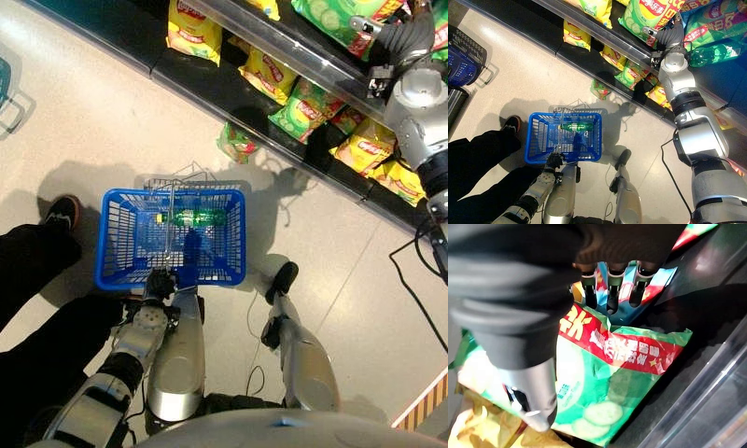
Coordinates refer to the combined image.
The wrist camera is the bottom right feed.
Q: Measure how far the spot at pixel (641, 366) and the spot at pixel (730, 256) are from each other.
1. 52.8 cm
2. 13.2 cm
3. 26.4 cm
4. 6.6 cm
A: 2.
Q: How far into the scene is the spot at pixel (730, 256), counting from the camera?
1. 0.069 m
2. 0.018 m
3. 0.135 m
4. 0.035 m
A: 3.
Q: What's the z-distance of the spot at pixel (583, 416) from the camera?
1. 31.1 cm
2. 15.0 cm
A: 2.
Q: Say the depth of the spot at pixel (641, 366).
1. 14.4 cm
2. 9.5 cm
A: 1.
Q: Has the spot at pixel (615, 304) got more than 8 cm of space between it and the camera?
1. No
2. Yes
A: 2.
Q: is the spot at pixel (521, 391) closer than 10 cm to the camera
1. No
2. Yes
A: 2.
